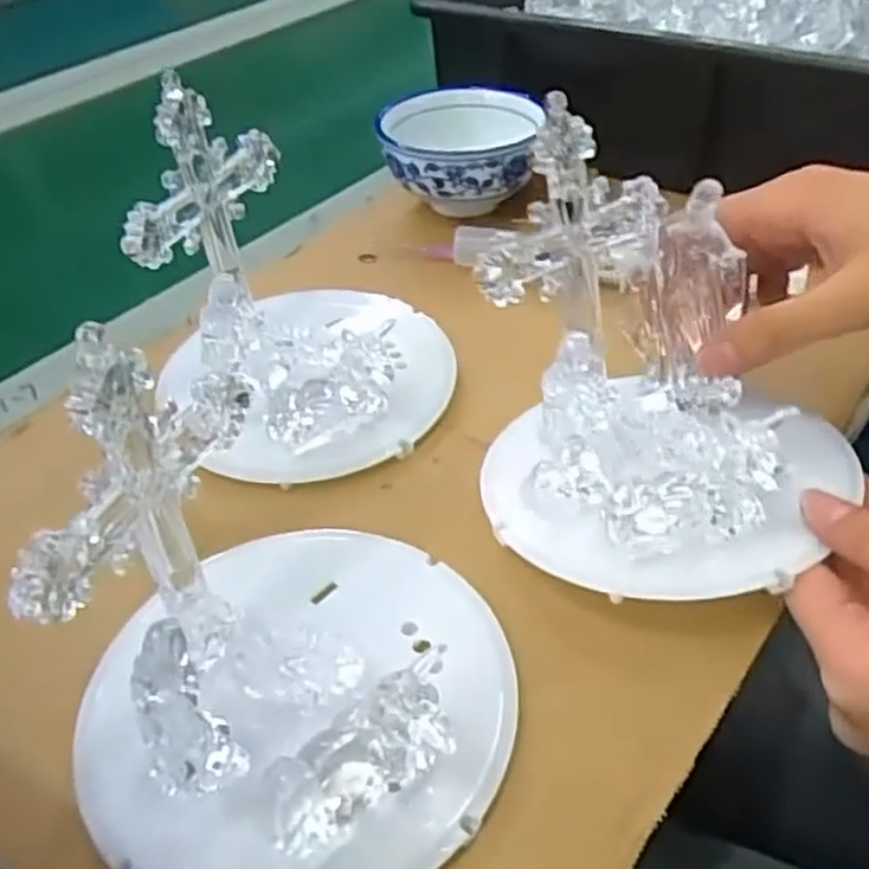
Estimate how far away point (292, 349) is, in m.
0.282
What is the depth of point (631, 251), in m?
0.222
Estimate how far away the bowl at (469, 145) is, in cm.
49.5
